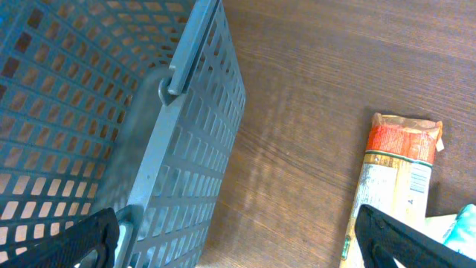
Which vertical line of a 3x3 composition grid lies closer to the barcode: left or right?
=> right
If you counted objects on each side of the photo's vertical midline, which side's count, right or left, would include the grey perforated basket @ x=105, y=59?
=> left
